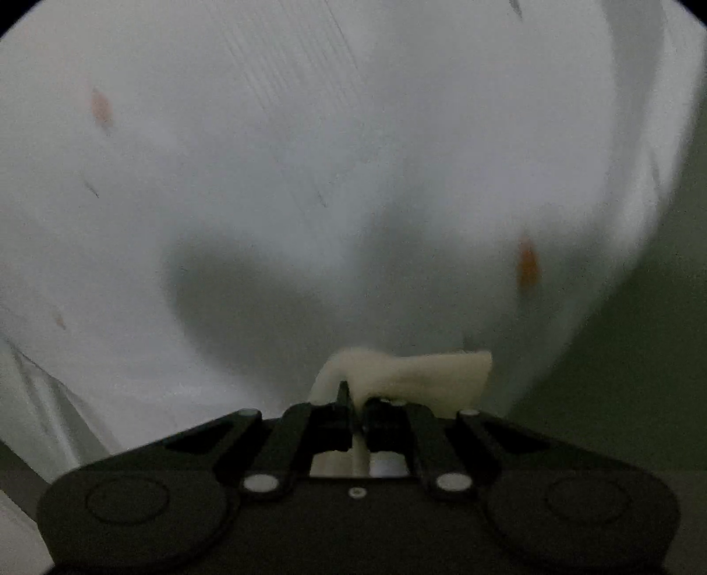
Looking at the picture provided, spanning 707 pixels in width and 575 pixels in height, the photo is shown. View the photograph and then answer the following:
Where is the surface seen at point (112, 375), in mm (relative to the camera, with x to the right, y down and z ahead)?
(-516, 142, 536)

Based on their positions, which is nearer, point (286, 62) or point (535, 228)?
point (286, 62)

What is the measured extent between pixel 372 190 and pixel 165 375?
18.14 inches

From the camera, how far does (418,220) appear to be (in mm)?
318

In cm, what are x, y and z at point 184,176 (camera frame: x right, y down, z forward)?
(-20.0, -15.0, 31.8)

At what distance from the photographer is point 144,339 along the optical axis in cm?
46.2

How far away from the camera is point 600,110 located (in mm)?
223

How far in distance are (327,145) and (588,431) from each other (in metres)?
0.406

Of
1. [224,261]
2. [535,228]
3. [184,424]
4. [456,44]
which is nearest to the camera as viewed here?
[456,44]

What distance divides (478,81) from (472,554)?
1.085 ft

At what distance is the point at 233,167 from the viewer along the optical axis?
1.016 feet

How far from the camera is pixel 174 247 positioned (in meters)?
0.367

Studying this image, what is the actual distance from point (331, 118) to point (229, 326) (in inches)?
11.39

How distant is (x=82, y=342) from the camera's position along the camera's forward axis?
0.507 meters

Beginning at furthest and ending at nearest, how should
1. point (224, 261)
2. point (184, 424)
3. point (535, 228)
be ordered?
point (184, 424) → point (224, 261) → point (535, 228)

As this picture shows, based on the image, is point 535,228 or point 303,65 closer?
point 303,65

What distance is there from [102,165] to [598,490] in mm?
530

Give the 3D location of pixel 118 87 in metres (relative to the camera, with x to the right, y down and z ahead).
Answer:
(-0.300, -0.274, 0.256)

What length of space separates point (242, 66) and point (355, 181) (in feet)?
0.570

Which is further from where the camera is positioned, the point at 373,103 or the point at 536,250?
the point at 536,250

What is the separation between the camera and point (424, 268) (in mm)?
342

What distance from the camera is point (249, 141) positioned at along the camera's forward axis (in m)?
0.293

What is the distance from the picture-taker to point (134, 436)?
2.129 ft
